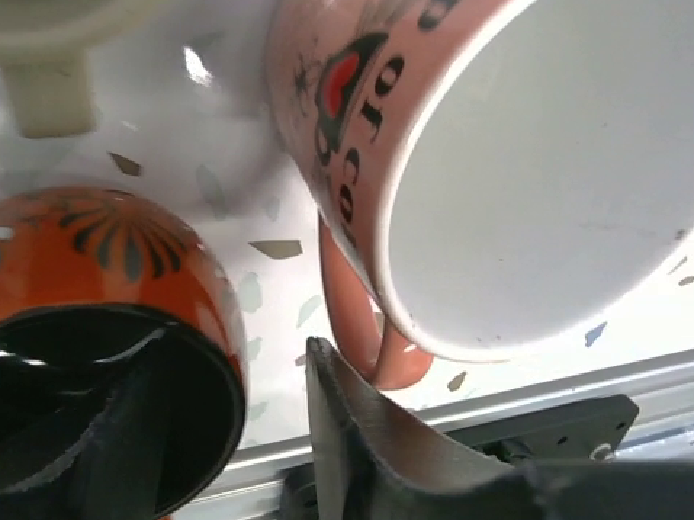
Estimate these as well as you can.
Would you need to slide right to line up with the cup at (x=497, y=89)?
Yes.
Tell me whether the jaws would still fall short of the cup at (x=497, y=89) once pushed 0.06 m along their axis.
No.
